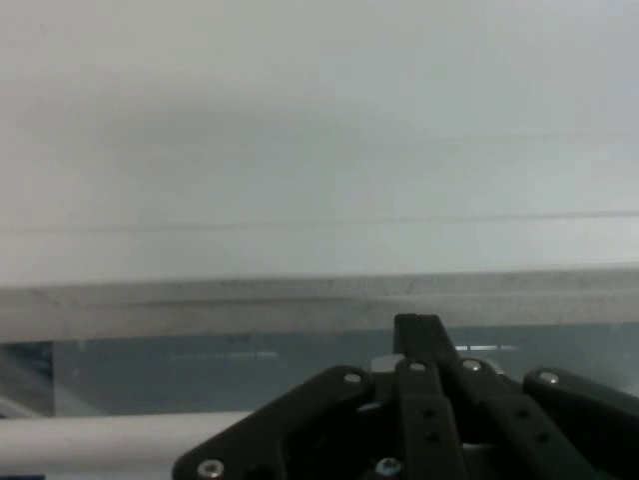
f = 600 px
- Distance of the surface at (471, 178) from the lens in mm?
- 227 mm
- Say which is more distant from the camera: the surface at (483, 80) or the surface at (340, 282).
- the surface at (483, 80)
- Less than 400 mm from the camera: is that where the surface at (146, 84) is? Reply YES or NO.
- YES
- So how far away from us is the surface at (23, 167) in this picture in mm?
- 228 mm
